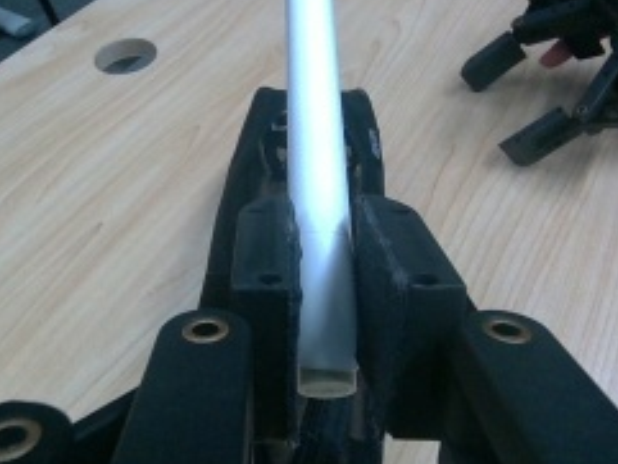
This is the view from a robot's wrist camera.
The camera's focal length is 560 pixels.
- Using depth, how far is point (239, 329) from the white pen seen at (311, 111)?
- 6.3 centimetres.
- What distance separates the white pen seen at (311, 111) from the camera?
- 12.2 centimetres.
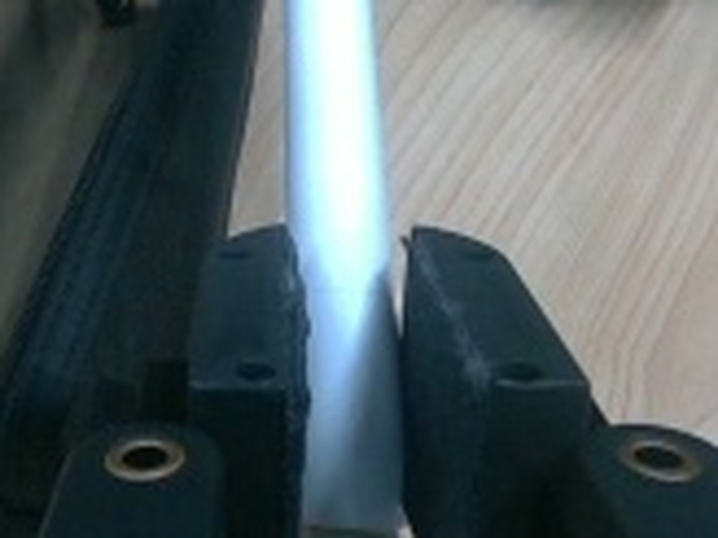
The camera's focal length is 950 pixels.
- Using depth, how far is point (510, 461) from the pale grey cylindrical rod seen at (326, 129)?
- 5.4 centimetres.
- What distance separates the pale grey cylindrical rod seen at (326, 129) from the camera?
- 11.8 centimetres.
